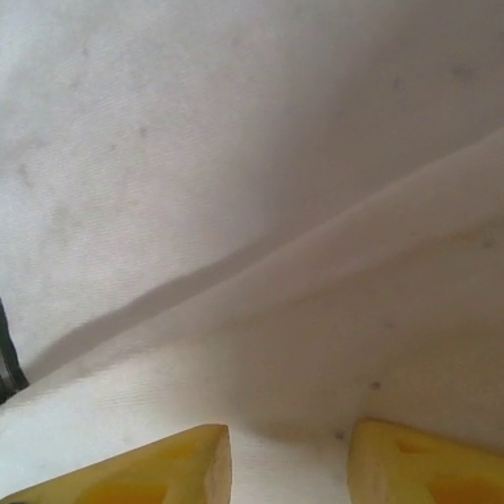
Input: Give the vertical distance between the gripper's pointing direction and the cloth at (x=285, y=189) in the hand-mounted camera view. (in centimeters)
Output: 4.2 up
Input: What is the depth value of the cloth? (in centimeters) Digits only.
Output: 9.1
